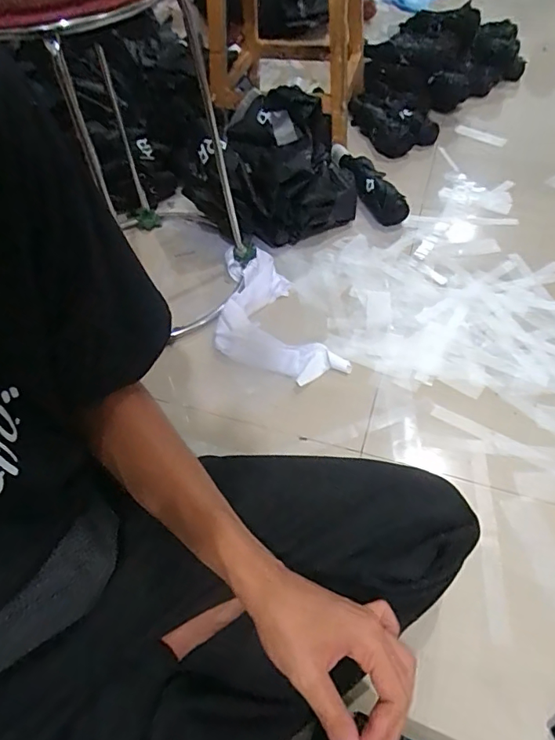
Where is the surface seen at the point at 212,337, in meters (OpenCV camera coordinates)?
(-0.105, -0.053, 0.783)

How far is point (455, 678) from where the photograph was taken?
0.490 m

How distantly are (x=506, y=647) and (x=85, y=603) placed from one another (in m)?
0.425

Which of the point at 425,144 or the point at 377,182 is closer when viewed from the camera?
the point at 377,182

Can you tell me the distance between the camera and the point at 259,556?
14.81 inches

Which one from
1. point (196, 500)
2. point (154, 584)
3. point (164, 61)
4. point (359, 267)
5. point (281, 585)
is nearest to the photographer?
point (281, 585)

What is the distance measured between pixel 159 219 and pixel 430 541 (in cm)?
81.8

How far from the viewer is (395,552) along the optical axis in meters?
0.458

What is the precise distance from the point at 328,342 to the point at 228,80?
0.686 m

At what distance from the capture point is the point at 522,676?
1.608 feet

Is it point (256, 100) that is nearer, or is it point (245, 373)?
point (245, 373)

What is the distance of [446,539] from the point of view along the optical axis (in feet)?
1.487

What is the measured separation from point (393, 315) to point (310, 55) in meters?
0.870

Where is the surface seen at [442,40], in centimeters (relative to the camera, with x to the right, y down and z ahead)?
(37.2, -74.4, 109.1)

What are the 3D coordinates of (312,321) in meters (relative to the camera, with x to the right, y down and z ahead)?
(0.058, -0.081, 0.810)

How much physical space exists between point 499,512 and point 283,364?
360mm

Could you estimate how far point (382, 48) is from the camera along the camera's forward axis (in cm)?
124.5

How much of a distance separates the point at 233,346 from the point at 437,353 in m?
0.321

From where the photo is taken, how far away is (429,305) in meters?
0.807

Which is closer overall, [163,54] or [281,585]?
[281,585]

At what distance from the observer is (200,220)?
98.3 centimetres

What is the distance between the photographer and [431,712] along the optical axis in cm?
47.4

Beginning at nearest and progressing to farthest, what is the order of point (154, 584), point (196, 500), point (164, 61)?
point (196, 500) → point (154, 584) → point (164, 61)
